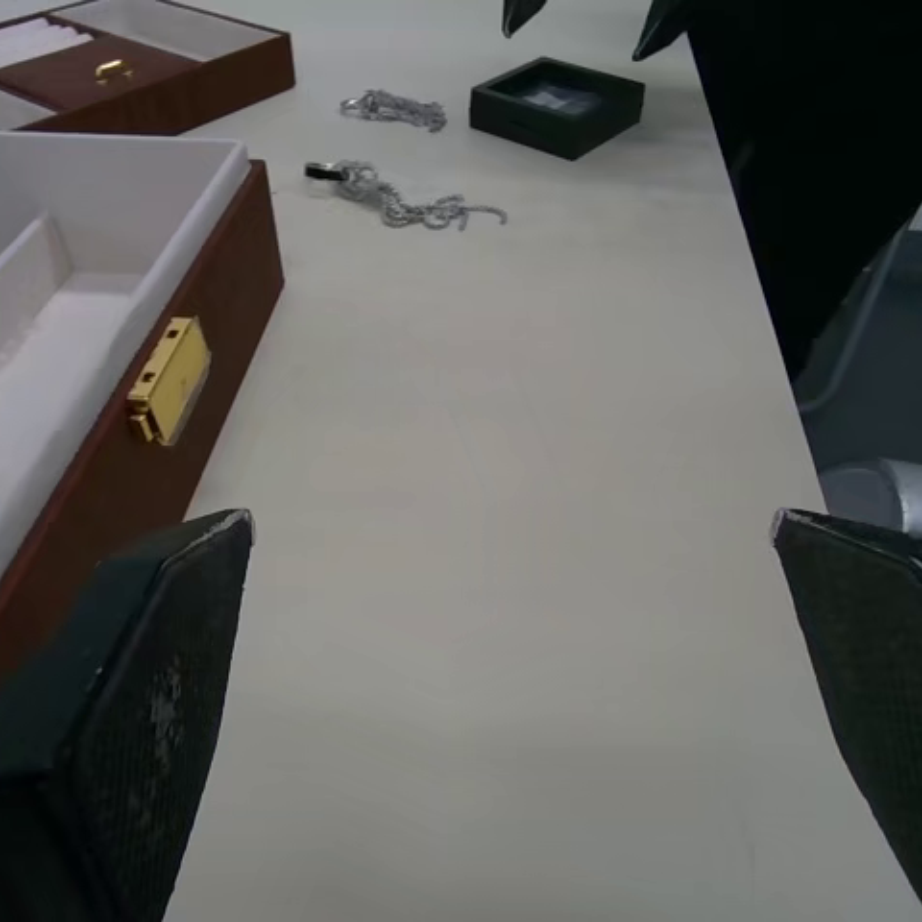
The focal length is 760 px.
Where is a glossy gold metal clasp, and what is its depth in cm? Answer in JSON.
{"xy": [164, 394], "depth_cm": 18.9}
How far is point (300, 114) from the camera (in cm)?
43.0
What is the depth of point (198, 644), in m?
0.080
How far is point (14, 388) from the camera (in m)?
0.257
